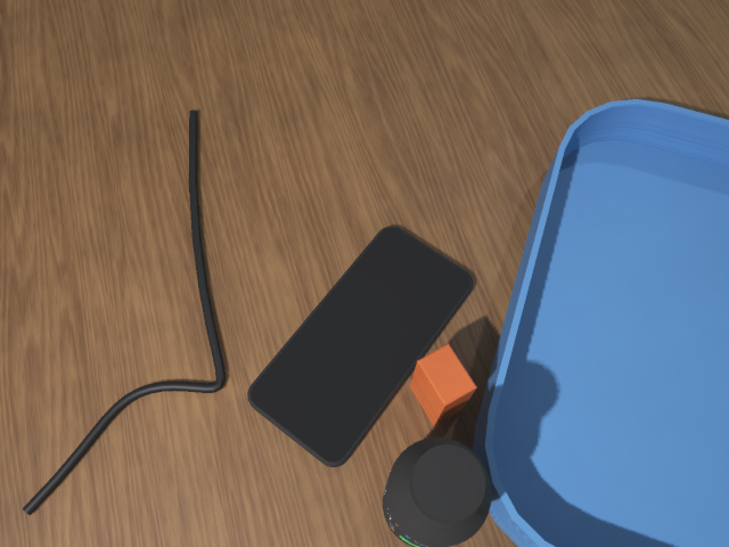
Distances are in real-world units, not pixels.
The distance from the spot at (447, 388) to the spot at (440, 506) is 3.3 inches.
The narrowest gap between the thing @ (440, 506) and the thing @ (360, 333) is 1.0 inches.
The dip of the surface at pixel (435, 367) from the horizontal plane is 0 deg.
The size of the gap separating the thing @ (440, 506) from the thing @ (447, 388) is 0.8 inches.
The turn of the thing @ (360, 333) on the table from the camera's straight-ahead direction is 36 deg.
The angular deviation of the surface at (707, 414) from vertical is 90 deg.
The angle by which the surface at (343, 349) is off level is 0 deg.
